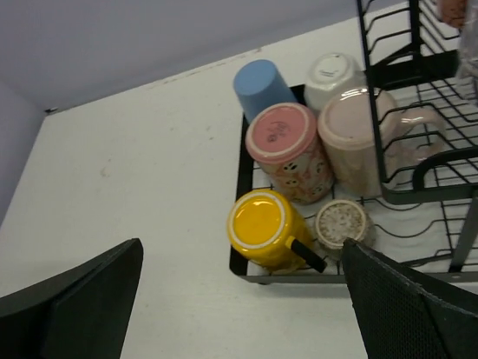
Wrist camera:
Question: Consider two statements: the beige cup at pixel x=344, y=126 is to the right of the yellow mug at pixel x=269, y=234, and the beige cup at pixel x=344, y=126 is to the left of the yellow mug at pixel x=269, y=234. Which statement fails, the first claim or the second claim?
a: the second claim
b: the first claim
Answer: a: the second claim

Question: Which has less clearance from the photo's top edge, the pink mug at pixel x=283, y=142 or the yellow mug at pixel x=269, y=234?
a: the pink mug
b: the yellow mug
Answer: a: the pink mug

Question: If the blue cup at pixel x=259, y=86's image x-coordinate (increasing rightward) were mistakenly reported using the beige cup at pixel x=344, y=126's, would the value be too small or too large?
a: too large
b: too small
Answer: a: too large

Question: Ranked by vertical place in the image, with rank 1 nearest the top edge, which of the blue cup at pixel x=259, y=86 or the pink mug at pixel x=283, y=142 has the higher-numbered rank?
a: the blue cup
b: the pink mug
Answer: b: the pink mug

